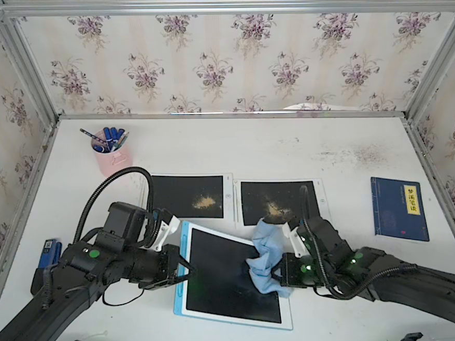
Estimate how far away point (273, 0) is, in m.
0.99
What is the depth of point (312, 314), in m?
0.85
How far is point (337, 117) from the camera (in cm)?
125.4
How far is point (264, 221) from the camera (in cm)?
96.9
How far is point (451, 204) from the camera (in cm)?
108.8
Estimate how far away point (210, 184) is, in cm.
105.5
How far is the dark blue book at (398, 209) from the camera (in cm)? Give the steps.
Edge pixels: (373, 209), (424, 209)
Real span ≈ 13.8 cm
Span in the image = 424 − 373 = 51 px
Focal length ≈ 380 px
Depth = focal length × real span ÷ span in the image = 380 × 13.8 ÷ 51 = 102.8 cm
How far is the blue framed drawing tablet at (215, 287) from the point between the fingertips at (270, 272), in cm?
21.4
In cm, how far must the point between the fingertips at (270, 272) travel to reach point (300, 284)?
10.3
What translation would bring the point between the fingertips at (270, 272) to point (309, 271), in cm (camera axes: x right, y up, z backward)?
6.1, 4.2, 12.3
